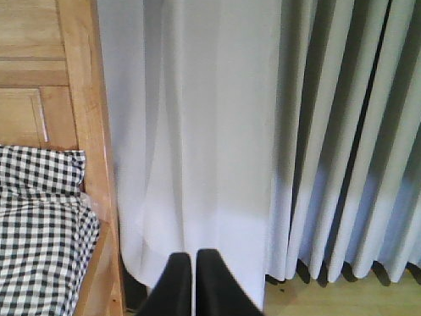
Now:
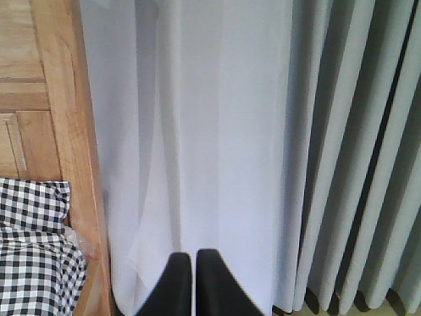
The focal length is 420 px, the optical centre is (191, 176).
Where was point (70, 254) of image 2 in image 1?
[86, 214]
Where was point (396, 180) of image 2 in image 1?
[379, 158]
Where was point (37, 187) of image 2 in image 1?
[57, 155]
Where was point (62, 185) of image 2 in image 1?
[78, 154]
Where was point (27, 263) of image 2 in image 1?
[50, 216]
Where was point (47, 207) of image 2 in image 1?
[65, 172]
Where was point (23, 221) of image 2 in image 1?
[44, 184]
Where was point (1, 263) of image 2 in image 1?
[28, 215]
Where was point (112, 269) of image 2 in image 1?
[120, 234]
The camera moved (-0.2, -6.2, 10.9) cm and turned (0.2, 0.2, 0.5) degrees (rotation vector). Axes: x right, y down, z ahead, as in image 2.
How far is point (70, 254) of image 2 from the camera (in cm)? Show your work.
Same point in image 1: (86, 214)
Lens distortion: small
With the camera's turn undone = (86, 214) rotated by (-0.2, -0.2, -0.5) degrees = (85, 216)
Disparity in y = 216 - 254 = -38 px
Pixels from centre = 216 - 176 = 40 px
Depth = (focal length · move down - pixels from centre · move ahead) / disparity = (420 · (-6.2) - 40 · 10.9) / (-38) = (-2604 - 436) / (-38) = -3040 / (-38) = 80.0 cm
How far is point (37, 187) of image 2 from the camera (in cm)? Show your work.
Same point in image 1: (57, 155)
Lens distortion: small
With the camera's turn undone = (57, 155) rotated by (-0.2, -0.2, -0.5) degrees = (55, 158)
Disparity in y = 158 - 187 = -29 px
Pixels from centre = 158 - 176 = -18 px
Depth = (focal length · move down - pixels from centre · move ahead) / disparity = (420 · (-6.2) - (-18) · 10.9) / (-29) = (-2604 - (-196.2)) / (-29) = -2407.8 / (-29) = 83.0 cm
